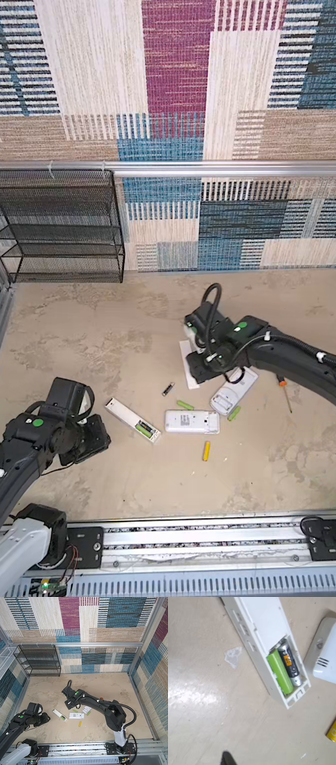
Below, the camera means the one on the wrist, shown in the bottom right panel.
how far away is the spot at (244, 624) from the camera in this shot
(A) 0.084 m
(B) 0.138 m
B
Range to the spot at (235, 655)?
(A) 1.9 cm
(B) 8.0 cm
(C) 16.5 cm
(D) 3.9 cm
C
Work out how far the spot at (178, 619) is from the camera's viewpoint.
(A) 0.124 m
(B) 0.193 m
A
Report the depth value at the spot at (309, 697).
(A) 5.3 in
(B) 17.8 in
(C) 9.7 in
C
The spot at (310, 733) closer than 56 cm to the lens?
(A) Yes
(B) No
A
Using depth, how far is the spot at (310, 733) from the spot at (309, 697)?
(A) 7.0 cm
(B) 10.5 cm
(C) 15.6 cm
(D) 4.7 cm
D
